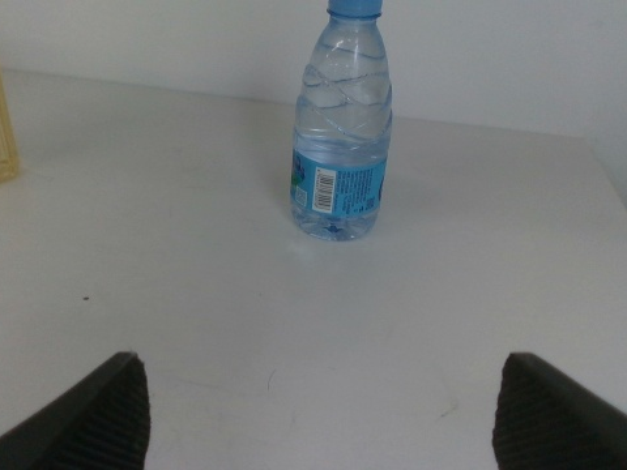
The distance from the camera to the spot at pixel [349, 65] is 36.2 cm.
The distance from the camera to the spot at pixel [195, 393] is 30.0 cm.
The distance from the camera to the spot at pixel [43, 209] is 43.1 cm.
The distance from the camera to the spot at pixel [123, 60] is 63.3 cm.
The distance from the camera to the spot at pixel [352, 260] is 41.0 cm.
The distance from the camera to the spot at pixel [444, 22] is 57.1 cm.
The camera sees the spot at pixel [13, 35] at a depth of 63.1 cm.
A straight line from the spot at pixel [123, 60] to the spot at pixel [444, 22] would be 33.6 cm long.
